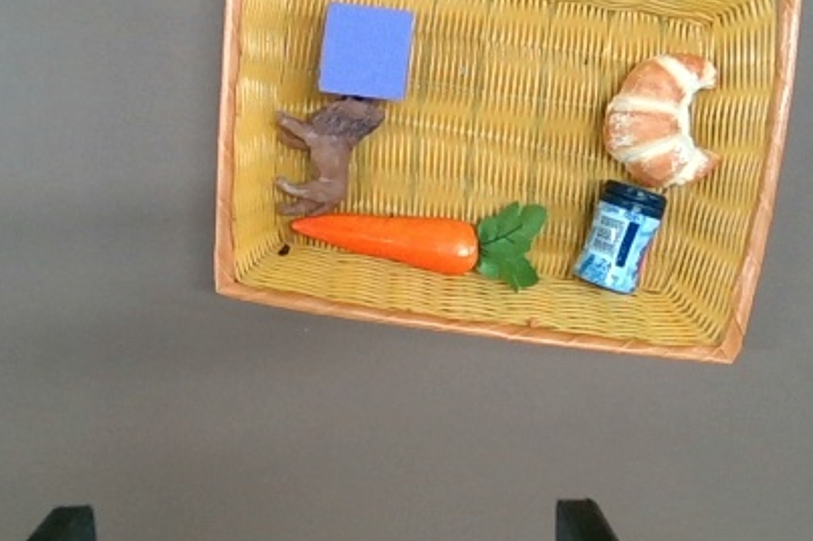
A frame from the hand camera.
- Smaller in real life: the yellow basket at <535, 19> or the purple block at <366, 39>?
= purple block
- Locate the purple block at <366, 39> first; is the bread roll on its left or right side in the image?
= right
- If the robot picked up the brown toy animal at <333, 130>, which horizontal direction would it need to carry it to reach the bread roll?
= right
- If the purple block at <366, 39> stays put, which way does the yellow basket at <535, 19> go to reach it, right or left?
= left
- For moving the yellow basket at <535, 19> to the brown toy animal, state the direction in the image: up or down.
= down
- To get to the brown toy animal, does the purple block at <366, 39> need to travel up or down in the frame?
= down
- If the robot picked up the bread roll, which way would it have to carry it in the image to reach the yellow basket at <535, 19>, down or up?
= up
